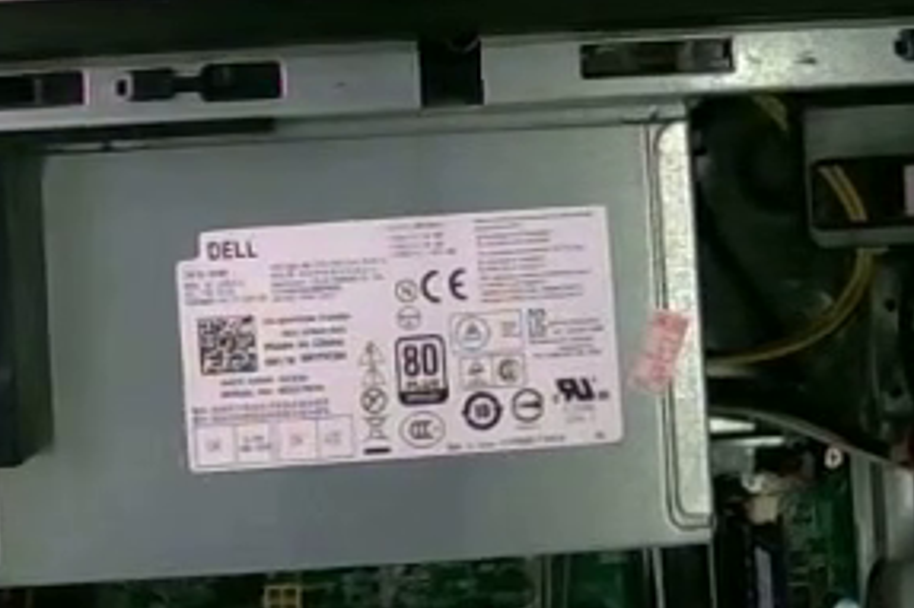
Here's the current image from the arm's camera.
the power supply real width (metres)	0.08
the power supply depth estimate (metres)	0.22
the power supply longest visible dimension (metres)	0.11
